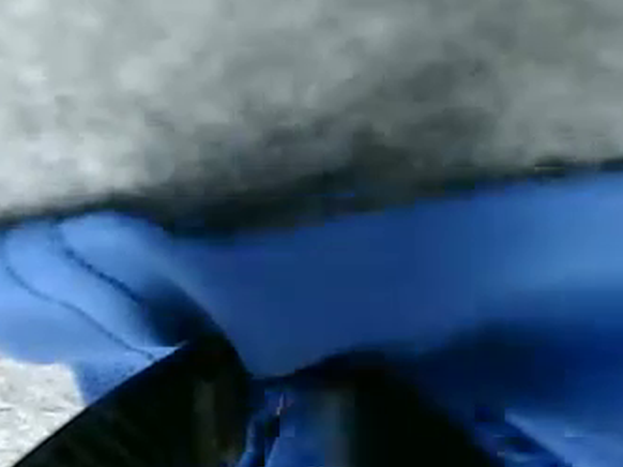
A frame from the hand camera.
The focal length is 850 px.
### Distance from camera: which is greater, the point at (582, 27) or the blue shirt @ (539, 301)?
The blue shirt @ (539, 301).

### What is the distance between the blue shirt @ (539, 301) and the point at (509, 216), measured point to point (m)?
0.016 meters.

### Who's closer to the camera, the point at (188, 402) or the point at (610, 329)?
The point at (610, 329).

### Could you estimate how far the point at (509, 216) is from the camera (m)?
0.074 meters.

